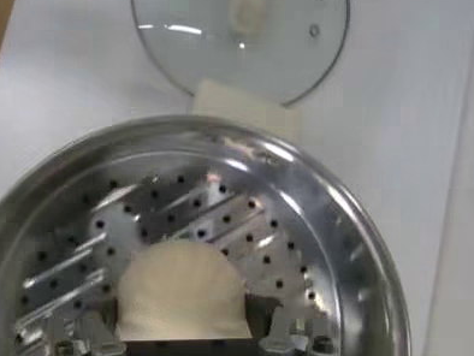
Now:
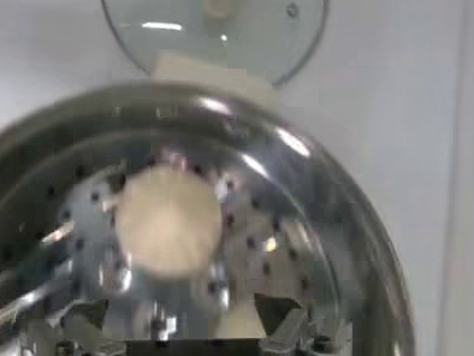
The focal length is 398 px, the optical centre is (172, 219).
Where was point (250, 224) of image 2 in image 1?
[267, 241]
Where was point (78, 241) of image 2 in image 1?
[110, 247]
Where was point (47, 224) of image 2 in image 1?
[81, 233]
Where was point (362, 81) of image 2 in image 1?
[375, 101]
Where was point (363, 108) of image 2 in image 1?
[374, 128]
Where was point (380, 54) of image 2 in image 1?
[394, 77]
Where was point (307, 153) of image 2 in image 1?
[330, 188]
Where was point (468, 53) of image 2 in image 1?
out of view
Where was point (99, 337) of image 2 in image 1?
on the gripper
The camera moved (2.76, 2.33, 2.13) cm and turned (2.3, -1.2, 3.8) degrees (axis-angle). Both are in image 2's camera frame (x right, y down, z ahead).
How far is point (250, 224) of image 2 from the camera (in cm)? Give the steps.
In image 1: (267, 241)
Lens distortion: small
Without the rotation = (267, 241) rotated by (-2.3, 1.2, -3.8) degrees = (278, 251)
Shift in x = 278 - 250 = 28 px
Pixels from centre = 278 - 172 = 106 px
Depth = (focal length * move right - pixels from centre * move ahead) / shift = (398 * 2.76 - 106 * 2.13) / 28 = (1098.48 - 225.78) / 28 = 872.7 / 28 = 31.2 cm
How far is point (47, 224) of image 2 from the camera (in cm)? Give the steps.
In image 1: (81, 233)
Lens distortion: small
Without the rotation = (81, 233) rotated by (-2.3, 1.2, -3.8) degrees = (91, 255)
Shift in x = 91 - 47 = 44 px
Pixels from centre = 91 - 172 = -81 px
Depth = (focal length * move right - pixels from centre * move ahead) / shift = (398 * 2.76 - (-81) * 2.13) / 44 = (1098.48 - (-172.53)) / 44 = 1271.01 / 44 = 28.9 cm
